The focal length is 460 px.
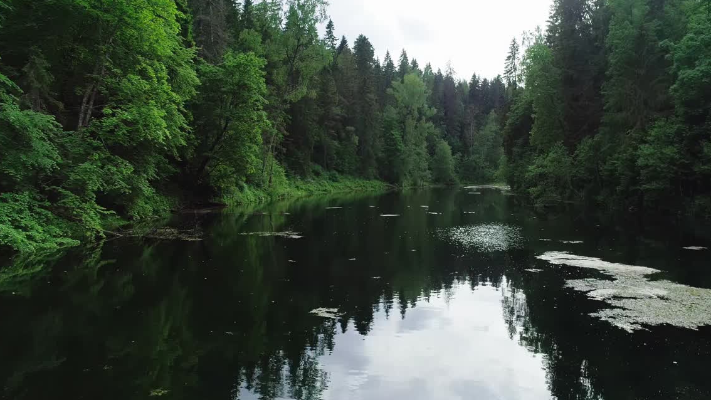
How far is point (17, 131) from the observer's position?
49.4ft

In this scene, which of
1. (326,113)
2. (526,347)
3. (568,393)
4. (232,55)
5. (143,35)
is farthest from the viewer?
(326,113)

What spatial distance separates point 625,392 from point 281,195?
40582mm

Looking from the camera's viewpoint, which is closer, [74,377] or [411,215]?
[74,377]

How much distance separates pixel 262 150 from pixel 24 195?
28.4 meters

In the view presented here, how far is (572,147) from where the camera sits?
1657 inches

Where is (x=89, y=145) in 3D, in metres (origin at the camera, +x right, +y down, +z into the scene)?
(-11.29, -2.34, 19.77)

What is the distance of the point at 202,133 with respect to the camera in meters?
33.1

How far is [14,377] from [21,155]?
10.4 m

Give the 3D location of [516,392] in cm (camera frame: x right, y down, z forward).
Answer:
(255, 305, 732)

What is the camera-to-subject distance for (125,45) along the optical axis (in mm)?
22443

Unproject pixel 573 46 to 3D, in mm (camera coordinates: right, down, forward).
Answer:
(19764, -13966, 41188)

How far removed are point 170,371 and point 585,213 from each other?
3211 cm

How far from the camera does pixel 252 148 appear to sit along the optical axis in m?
33.0

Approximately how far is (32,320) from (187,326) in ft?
10.6

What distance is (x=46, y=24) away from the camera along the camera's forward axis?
19729 mm

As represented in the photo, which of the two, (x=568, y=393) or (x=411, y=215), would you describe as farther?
(x=411, y=215)

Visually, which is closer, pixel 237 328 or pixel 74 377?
pixel 74 377

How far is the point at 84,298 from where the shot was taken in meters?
11.5

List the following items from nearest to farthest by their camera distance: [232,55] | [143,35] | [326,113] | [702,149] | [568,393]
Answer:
[568,393]
[143,35]
[702,149]
[232,55]
[326,113]

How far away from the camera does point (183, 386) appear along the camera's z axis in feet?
23.3

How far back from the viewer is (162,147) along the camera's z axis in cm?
2565

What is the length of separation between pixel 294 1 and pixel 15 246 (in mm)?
35014
